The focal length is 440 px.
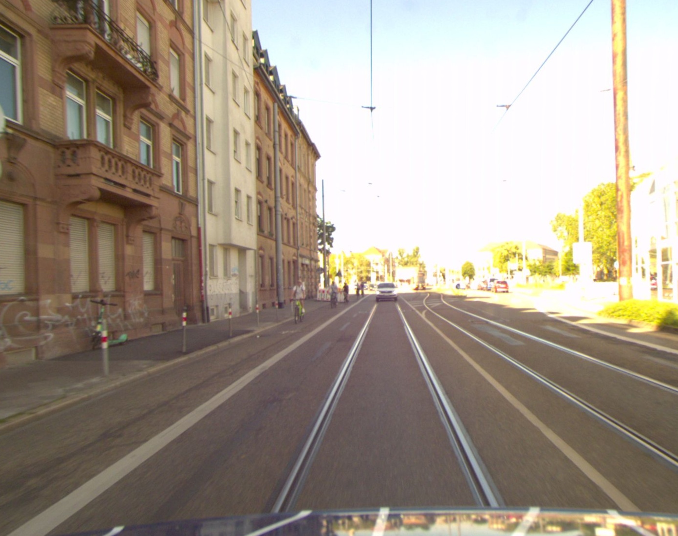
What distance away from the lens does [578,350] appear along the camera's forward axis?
8.88m

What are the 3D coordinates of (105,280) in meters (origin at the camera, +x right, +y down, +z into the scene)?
(-6.34, 0.38, 13.05)

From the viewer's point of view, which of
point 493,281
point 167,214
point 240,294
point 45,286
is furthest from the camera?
point 493,281

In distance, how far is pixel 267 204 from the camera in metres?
28.8

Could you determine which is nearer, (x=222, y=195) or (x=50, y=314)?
(x=50, y=314)

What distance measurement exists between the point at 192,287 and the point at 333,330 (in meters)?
5.94

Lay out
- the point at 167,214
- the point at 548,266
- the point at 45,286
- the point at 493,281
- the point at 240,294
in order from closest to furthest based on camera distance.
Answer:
the point at 45,286 < the point at 167,214 < the point at 240,294 < the point at 493,281 < the point at 548,266

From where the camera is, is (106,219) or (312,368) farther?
(106,219)

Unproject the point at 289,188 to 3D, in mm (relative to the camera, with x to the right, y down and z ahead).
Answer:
(-3595, -6160, 35690)

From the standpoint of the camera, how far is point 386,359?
9.25 meters

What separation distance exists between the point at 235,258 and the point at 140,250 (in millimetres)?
8357

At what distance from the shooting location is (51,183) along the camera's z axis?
35.7 feet

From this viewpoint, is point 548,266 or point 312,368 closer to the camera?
point 312,368

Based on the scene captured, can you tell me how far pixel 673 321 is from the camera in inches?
450

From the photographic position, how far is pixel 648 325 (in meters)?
12.3

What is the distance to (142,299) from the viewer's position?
14.4 metres

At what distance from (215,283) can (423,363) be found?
1342 centimetres

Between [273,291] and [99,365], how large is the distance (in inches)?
762

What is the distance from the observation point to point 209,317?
62.5 ft

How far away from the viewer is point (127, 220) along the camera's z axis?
13.5 meters

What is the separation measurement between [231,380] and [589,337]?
8806mm

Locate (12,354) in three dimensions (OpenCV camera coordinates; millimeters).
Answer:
(-6359, 1733, 9459)

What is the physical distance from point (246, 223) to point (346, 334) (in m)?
10.4
